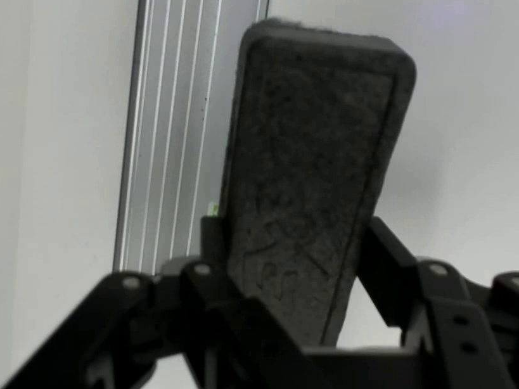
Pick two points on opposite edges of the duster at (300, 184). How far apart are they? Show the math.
Real span ≈ 5.2 cm
Opposite edges: (225, 172), (377, 197)
Span in the image = sqrt((377 - 225)^2 + (197 - 172)^2) = 154 px
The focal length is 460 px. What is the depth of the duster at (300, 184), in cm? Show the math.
Depth = focal length * real span / span in the image = 460 * 5.2 / 154 = 15.5 cm
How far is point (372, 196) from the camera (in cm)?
15.6
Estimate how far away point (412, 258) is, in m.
0.133
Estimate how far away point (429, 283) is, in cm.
11.8
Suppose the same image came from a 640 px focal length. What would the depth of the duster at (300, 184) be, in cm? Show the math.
Depth = focal length * real span / span in the image = 640 * 5.2 / 154 = 21.6 cm
